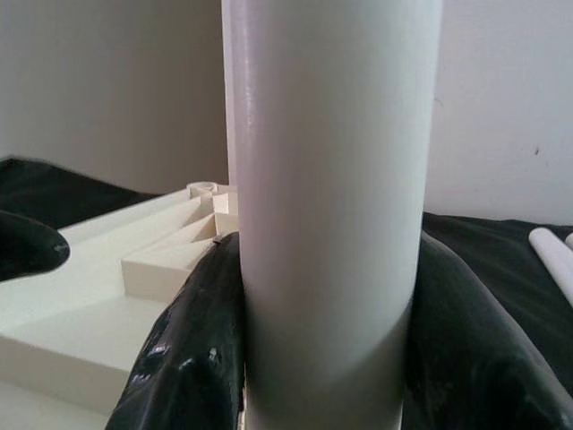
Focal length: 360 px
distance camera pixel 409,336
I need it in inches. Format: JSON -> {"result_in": 2.7}
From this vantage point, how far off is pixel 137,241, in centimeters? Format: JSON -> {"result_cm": 37.4}
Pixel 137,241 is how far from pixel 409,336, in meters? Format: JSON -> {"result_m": 0.354}
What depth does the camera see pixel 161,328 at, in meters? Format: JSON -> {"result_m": 0.061}
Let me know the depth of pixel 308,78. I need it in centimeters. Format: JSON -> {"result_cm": 5.5}
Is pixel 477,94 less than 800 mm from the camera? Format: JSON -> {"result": true}
